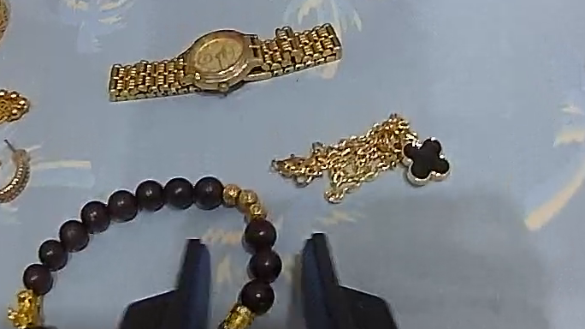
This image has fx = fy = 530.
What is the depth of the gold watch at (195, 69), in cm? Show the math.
True size ≈ 7.6 cm
Edge pixels: (108, 95), (333, 28)
Size in the image = √((333 − 108)² + (95 − 28)²) = 235 px
Distance = focal length × true size / size in the image = 530 × 7.6 / 235 = 17.1 cm
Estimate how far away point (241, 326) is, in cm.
11.8
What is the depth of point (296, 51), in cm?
16.7
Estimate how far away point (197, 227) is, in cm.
13.9
